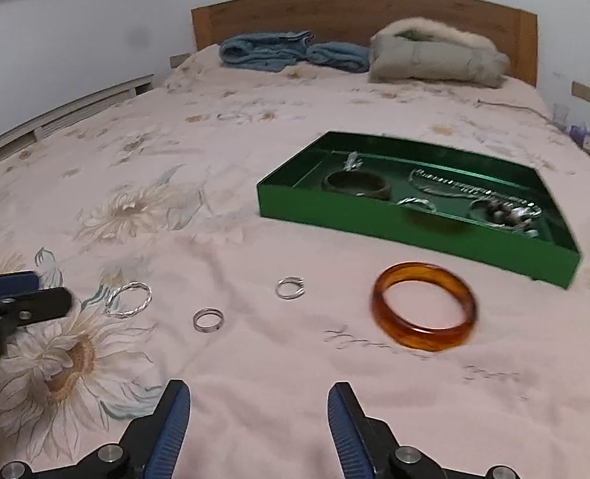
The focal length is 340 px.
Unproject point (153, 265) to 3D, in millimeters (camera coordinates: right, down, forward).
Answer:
(-119, 19, 268)

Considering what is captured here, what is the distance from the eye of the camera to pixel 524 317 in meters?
0.20

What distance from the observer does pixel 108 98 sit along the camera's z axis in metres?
1.80

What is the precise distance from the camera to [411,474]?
6.1 cm

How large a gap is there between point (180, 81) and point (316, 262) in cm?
154.5

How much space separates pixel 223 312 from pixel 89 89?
2.09 meters

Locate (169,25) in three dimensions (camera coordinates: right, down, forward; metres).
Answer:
(-0.761, -1.467, 1.820)

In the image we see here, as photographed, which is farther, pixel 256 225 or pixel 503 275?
pixel 256 225

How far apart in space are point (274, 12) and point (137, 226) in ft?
5.81

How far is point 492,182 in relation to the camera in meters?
0.40

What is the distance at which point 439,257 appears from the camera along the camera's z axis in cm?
26.2

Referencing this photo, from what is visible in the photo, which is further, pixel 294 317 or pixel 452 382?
pixel 294 317

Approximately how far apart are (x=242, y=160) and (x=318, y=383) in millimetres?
358

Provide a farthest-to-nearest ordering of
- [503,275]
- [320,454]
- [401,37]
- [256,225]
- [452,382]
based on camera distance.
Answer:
[401,37], [256,225], [503,275], [452,382], [320,454]

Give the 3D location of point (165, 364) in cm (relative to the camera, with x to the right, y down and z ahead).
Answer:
(-7.8, 7.3, 18.4)

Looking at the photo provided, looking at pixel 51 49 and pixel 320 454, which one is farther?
pixel 51 49

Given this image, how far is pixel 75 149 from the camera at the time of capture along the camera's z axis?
0.75m

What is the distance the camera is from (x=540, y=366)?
0.16 m

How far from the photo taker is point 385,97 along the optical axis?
0.94m

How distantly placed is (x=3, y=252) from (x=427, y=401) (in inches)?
19.00

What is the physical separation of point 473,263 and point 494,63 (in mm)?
1207

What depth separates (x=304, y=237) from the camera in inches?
11.46

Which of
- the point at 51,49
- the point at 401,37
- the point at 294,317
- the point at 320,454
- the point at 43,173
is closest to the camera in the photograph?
the point at 320,454
